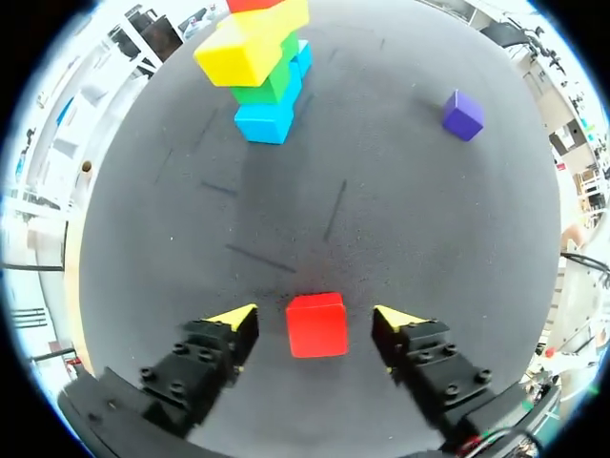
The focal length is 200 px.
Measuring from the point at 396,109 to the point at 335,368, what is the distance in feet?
0.684

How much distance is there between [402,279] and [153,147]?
0.843ft

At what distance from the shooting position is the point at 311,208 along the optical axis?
13.0 centimetres

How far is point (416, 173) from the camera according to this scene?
13.0cm

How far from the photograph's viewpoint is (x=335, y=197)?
130 mm

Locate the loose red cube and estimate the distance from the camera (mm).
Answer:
(316,324), 95 mm

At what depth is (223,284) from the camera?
128mm

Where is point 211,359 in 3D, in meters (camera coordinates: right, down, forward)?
(-0.037, 0.045, 0.054)

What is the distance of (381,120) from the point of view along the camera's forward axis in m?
0.136

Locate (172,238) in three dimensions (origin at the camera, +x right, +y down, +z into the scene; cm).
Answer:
(-11.5, 0.4, 13.3)

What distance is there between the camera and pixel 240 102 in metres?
0.108

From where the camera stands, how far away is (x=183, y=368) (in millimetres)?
46

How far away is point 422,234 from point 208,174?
0.544ft

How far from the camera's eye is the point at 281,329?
0.402 feet

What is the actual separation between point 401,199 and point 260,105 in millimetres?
115

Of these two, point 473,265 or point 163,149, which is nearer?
point 473,265

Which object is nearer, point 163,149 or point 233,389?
point 233,389
